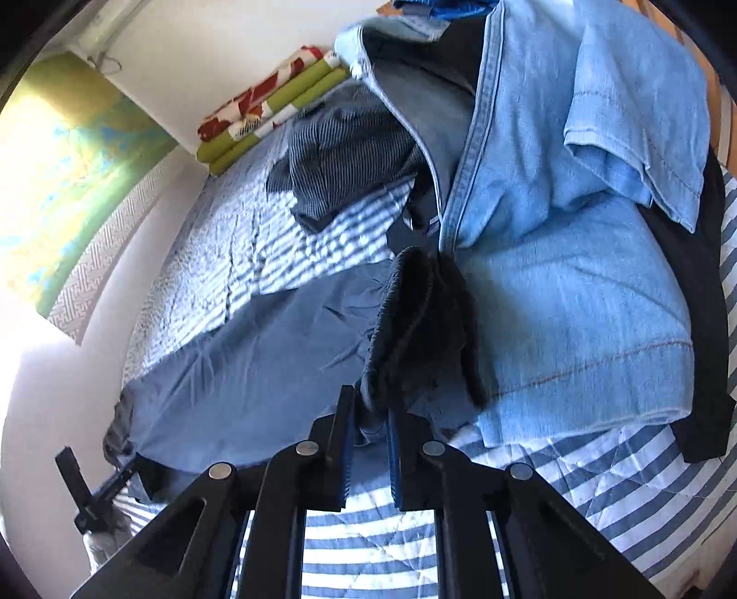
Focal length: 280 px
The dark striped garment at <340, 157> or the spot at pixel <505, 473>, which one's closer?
The spot at pixel <505, 473>, I think.
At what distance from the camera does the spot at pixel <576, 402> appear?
The depth is 12.3 cm.
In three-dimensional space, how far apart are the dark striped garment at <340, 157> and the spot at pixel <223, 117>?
Just about 137.2 cm.
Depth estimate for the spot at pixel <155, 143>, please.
Approximately 114.2 cm.
